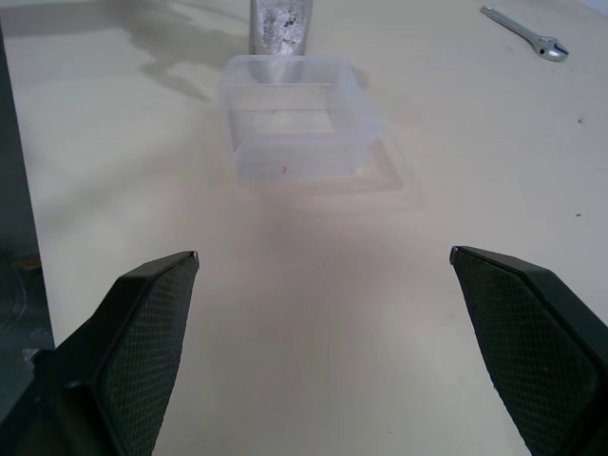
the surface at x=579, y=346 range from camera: 6 cm
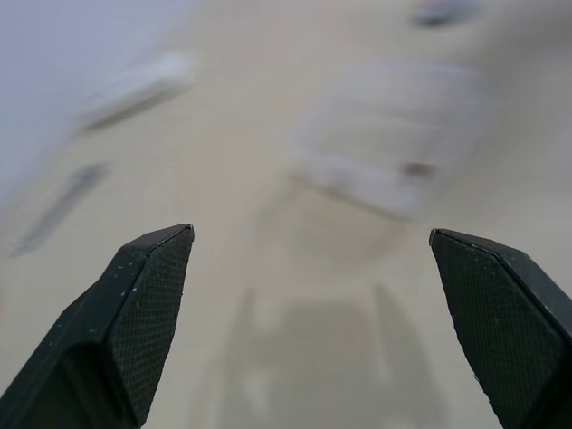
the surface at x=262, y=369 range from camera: 19 cm
